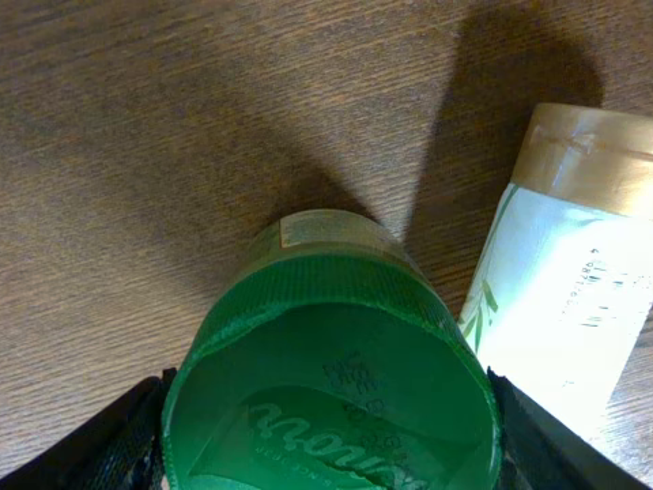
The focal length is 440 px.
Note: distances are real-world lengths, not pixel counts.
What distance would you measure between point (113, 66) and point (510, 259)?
0.138 m

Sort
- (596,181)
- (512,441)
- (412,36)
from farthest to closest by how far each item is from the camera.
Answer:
(412,36)
(596,181)
(512,441)

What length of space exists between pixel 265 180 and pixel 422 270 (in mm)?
67

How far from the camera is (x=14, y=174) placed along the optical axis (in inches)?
5.64

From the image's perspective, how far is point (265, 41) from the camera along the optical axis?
140 millimetres

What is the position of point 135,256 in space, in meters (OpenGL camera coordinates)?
(-0.068, -0.004, -0.155)

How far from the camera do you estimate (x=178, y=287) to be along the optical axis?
0.160 meters

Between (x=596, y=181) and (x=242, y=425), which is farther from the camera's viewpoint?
(x=596, y=181)

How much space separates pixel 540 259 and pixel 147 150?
0.420 ft

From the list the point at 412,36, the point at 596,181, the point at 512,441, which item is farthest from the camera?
the point at 412,36

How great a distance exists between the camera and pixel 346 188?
0.156 metres

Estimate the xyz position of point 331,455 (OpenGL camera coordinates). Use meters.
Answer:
(0.001, -0.040, -0.084)

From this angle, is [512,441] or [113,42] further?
[113,42]

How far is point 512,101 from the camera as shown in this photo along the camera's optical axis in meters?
0.153

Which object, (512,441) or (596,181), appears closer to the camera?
(512,441)

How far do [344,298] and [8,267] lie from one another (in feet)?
0.448

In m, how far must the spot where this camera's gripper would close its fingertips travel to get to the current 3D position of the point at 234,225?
0.079

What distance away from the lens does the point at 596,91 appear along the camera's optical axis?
155mm

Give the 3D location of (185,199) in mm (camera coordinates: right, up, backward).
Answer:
(-49, 16, -151)

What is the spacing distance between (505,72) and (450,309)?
0.088 meters

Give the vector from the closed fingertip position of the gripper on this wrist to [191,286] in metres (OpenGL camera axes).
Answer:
(-0.048, 0.019, -0.066)

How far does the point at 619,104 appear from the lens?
0.157 metres

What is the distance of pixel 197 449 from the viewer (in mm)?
81

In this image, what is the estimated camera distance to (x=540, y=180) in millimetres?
130

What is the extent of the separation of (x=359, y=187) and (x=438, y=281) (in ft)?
0.158

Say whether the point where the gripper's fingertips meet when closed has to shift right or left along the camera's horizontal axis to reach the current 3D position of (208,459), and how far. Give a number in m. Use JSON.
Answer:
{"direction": "left", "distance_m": 0.020}

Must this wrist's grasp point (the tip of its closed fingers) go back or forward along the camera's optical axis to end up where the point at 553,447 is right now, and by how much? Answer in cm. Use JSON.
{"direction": "back", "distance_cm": 3.2}
